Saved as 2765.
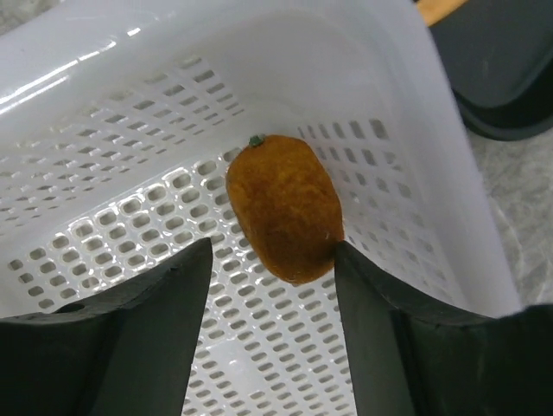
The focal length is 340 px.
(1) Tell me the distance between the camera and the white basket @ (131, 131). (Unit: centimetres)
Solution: 11.8
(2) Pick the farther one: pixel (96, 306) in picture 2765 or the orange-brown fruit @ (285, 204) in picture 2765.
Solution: orange-brown fruit @ (285, 204) in picture 2765
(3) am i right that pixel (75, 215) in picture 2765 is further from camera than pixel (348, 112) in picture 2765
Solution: yes
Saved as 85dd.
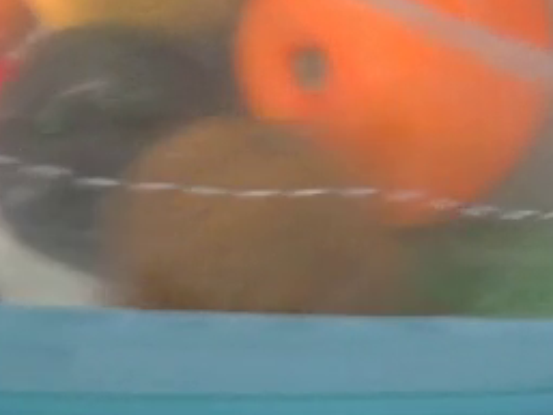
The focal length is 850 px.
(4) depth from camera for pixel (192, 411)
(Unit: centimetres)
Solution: 7.6
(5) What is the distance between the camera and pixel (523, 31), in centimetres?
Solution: 19.8
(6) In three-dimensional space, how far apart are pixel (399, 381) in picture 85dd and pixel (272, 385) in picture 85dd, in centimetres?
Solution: 1.4
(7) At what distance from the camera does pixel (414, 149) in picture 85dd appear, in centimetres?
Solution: 18.7
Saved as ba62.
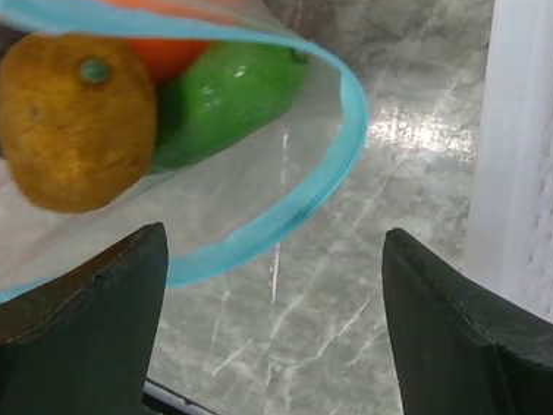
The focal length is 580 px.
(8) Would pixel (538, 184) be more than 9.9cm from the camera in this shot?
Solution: yes
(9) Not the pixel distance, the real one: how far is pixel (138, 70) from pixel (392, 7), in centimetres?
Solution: 11.7
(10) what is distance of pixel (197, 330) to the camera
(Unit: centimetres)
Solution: 37.8
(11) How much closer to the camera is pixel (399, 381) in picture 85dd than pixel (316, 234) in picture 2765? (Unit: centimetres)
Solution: 5.3
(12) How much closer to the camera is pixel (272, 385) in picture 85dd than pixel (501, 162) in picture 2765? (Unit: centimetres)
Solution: 11.9
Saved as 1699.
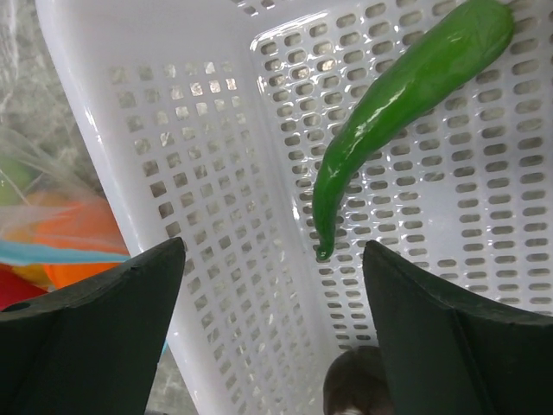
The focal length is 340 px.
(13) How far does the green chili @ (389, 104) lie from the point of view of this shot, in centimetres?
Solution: 16.5
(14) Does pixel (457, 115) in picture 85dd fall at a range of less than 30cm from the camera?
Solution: yes
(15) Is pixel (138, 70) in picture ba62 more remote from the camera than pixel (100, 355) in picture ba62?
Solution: yes
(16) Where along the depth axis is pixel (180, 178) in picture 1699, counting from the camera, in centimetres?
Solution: 16.9
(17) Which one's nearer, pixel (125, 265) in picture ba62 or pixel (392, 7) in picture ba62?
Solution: pixel (125, 265) in picture ba62
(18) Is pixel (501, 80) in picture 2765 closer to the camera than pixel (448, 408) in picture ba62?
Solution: no
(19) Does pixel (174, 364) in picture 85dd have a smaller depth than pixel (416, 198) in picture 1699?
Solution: yes
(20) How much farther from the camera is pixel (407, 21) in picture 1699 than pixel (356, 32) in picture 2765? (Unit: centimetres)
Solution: 9.7
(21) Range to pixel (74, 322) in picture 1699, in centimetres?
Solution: 7.4
